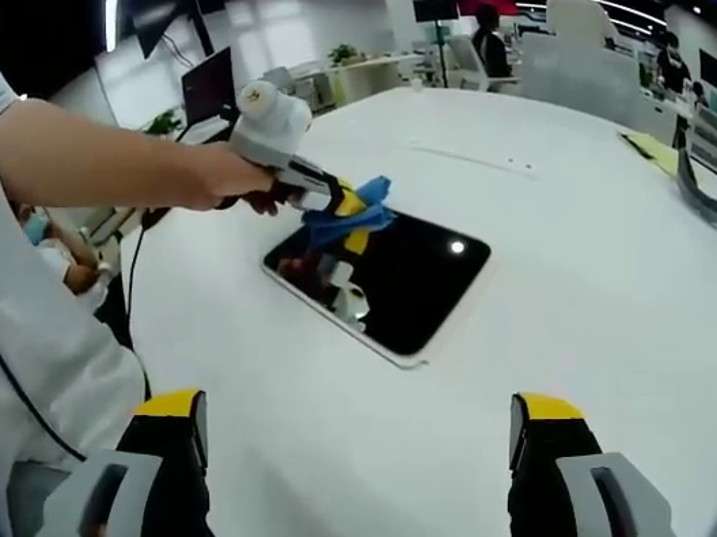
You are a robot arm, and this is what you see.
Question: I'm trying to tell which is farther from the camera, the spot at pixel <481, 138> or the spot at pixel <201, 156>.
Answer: spot at pixel <481, 138>

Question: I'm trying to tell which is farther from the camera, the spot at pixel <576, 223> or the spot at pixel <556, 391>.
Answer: spot at pixel <576, 223>

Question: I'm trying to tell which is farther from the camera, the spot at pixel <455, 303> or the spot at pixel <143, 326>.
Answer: spot at pixel <143, 326>

